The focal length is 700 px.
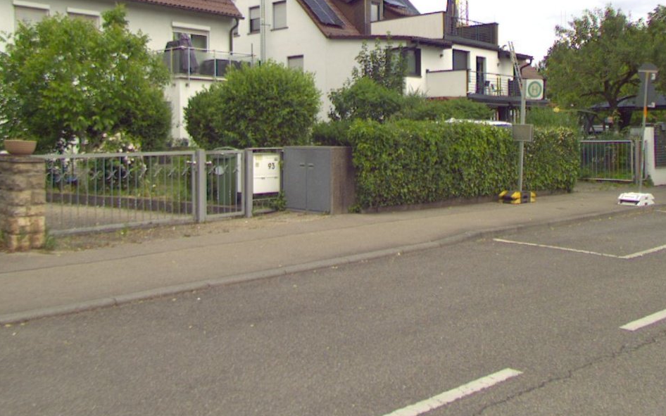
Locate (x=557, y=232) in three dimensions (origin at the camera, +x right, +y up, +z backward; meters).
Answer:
(3.43, -0.34, -10.87)

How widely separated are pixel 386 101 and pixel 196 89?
6.77m

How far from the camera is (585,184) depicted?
62.7ft

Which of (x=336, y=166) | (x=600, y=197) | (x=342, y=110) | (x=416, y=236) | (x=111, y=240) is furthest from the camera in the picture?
(x=342, y=110)

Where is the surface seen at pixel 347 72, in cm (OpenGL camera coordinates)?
(66, 594, -3144)

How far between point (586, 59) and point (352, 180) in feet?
46.9

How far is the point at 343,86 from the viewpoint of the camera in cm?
2658

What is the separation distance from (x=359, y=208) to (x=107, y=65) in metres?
7.57

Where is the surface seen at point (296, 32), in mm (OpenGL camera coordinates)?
(-1778, 8215, -33374)

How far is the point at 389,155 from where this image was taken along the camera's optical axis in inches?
471

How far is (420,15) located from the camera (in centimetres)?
3189

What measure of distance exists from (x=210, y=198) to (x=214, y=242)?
4238 millimetres

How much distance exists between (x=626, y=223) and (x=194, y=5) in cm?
1874

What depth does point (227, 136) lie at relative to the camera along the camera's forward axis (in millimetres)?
13208

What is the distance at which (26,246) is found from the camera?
319 inches

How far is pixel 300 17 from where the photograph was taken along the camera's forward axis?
3309 cm

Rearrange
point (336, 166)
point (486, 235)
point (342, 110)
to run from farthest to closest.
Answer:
1. point (342, 110)
2. point (336, 166)
3. point (486, 235)

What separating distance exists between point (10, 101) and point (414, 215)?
10.9 m

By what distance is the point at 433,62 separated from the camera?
30.6 m

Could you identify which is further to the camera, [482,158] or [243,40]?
[243,40]

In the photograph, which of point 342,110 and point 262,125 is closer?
point 262,125

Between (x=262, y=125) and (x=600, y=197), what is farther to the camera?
(x=600, y=197)

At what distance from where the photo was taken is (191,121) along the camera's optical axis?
67.9ft
